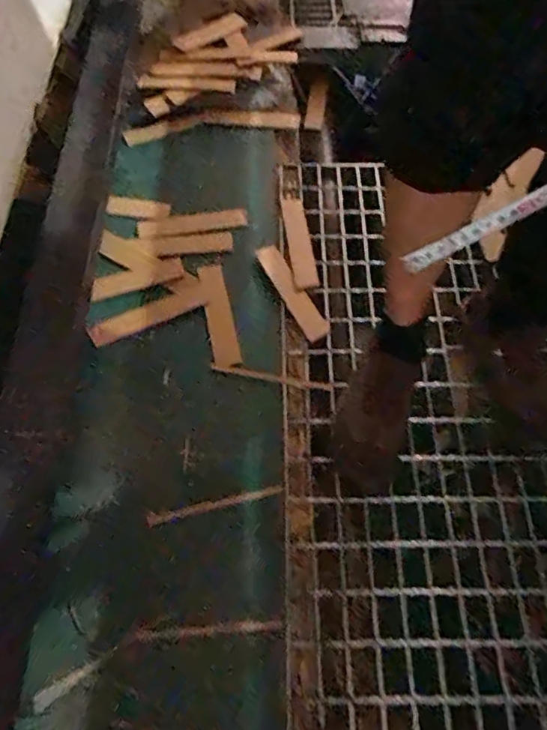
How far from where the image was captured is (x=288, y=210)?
97.1 cm

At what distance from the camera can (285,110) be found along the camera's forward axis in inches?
44.44

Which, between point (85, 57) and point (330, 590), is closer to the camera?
point (330, 590)

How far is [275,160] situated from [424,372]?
50.5 cm

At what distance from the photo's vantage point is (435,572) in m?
0.690

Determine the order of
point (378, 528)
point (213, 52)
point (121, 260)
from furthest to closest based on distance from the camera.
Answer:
point (213, 52), point (121, 260), point (378, 528)

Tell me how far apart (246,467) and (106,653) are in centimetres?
27.7

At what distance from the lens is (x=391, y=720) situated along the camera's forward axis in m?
0.620

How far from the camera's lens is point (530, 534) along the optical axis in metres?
0.707

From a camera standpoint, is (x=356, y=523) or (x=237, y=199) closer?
(x=356, y=523)

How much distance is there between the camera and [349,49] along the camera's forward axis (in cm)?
118.7

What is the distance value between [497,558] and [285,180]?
0.707m

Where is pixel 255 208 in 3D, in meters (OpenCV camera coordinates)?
(-0.033, -0.278, 0.979)

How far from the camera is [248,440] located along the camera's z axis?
77.4 centimetres

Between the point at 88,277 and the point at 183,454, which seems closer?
the point at 183,454

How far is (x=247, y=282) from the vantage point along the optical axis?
89.4 cm

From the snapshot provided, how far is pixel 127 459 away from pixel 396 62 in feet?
3.162

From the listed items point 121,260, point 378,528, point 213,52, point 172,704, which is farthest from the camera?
point 213,52

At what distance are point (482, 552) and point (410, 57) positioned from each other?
0.968m

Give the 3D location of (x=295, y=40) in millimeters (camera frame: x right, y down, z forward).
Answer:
(48, -707, 1197)

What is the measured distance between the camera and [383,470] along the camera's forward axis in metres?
0.749

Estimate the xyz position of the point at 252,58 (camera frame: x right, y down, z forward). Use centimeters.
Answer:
(-4.3, -62.3, 111.9)

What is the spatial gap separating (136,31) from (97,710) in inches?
46.69
